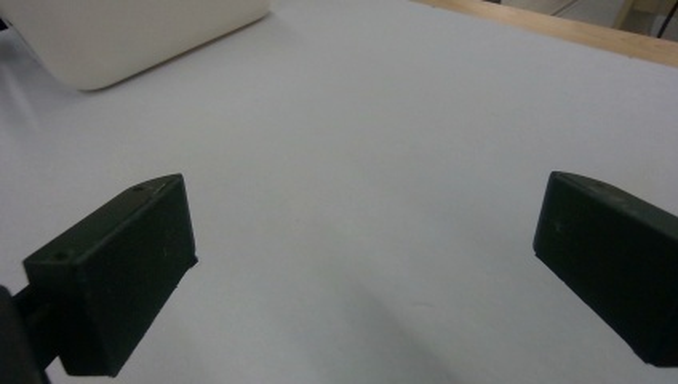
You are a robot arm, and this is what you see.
how far away is the spot at pixel x=160, y=136 from the camera in this shot
Reply in plain English. -> Approximately 27.0 cm.
What's the camera depth reading for the spot at pixel x=114, y=232? Reply in plain English. -> Approximately 6.3 cm.
Identify the one closer to the camera: the spot at pixel x=290, y=293 or the spot at pixel x=323, y=149. Reply in plain English. -> The closer one is the spot at pixel x=290, y=293.
Distance between the spot at pixel x=39, y=172 and the spot at pixel x=218, y=192 please
Reply in plain English. -> That's roughly 14.6 cm.
